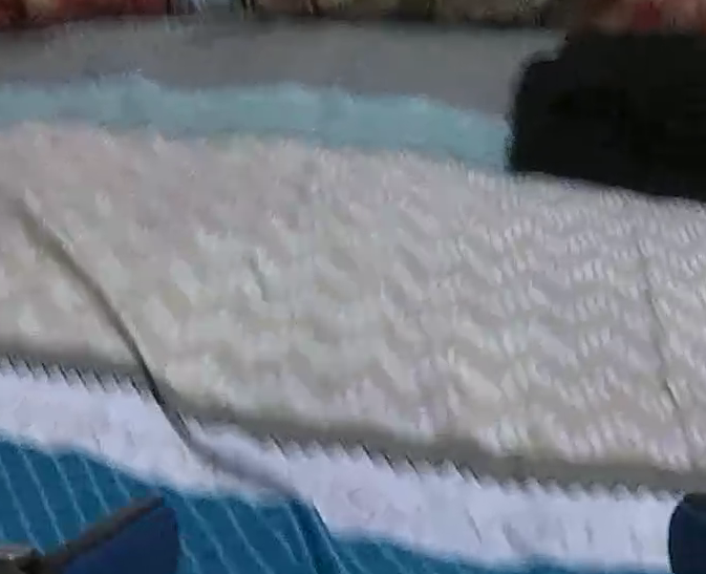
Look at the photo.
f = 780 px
Under 1000 millimeters from the camera, the black pants @ (651,114)? Yes
If you measured from the camera, how much farther would pixel (479,92) be than the bedspread @ (415,282)? In millimetres, please. Digits only. 217
Estimate the distance between the camera and pixel (424,352). In millimetres, please. Digits only. 378
For my depth test, please say which of pixel (624,572) and pixel (492,425) is the farther object. pixel (492,425)
